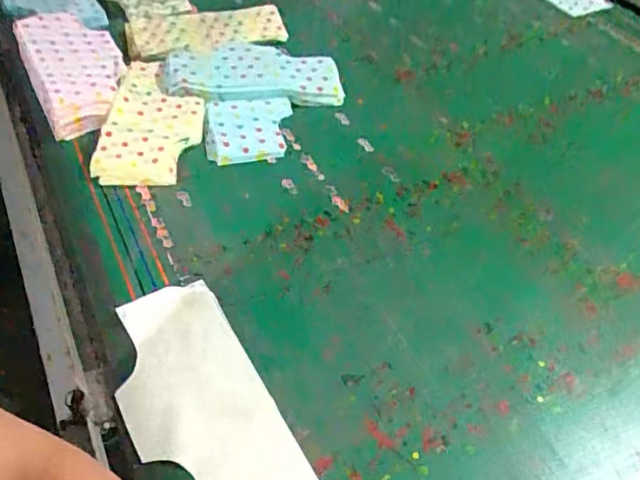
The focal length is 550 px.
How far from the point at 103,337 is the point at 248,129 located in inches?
16.23

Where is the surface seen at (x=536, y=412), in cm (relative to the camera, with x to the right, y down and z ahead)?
(23.3, 18.9, 61.3)

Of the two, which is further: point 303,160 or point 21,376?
point 303,160

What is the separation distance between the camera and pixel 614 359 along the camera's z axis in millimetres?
677

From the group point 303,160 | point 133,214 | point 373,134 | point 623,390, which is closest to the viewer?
point 623,390

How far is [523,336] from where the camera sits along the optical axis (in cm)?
69.2

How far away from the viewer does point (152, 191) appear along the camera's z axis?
0.790 meters

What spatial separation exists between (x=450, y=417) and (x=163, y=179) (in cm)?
51.0

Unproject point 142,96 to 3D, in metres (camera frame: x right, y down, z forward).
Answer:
(-0.289, -0.231, 0.897)

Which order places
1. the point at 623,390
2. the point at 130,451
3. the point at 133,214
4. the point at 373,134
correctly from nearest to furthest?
1. the point at 130,451
2. the point at 623,390
3. the point at 133,214
4. the point at 373,134

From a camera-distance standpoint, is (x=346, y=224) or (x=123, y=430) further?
(x=346, y=224)

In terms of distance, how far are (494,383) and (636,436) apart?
150mm

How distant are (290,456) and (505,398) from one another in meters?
0.248

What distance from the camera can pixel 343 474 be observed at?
545 millimetres

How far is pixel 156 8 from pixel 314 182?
57.3 centimetres

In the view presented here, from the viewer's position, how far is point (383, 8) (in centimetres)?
128.0

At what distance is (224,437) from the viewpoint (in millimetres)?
565

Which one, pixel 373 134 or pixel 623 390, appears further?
pixel 373 134

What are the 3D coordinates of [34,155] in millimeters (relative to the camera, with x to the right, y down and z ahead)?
(-419, -124, 788)

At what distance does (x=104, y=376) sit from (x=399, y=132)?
2.218ft

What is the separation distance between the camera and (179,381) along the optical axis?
59.5cm

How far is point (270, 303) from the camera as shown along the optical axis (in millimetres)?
699

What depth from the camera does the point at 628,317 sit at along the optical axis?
2.408 ft
